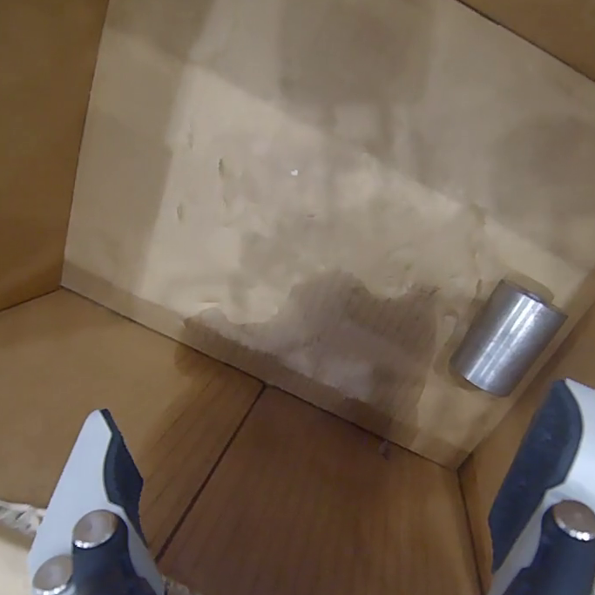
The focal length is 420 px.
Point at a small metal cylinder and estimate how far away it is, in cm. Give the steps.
Pixel: (508, 336)
Edge pixels: (471, 386), (540, 291)
Apparent size = sqrt((540 - 471)^2 + (386 - 291)^2) = 117 px
Actual size ≈ 6.3 cm
Distance from the camera = focal length * actual size / apparent size = 420 * 6.3 / 117 = 22.6 cm
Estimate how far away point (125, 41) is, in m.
0.21
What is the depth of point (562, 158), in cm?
20.5
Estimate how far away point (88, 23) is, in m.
0.19
